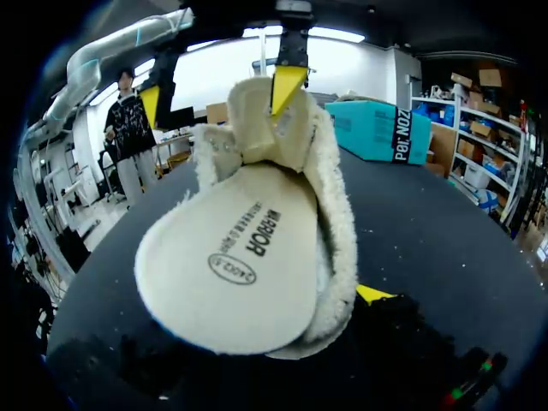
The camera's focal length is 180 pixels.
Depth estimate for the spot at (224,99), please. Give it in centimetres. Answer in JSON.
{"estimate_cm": 244.7}
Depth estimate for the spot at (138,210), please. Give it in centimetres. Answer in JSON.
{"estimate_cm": 22.6}
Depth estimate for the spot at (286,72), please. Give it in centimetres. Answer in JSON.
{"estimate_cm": 9.8}
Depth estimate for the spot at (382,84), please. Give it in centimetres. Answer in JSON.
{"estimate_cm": 253.1}
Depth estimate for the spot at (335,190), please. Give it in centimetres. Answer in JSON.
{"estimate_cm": 9.6}
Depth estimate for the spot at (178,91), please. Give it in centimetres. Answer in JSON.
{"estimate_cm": 217.6}
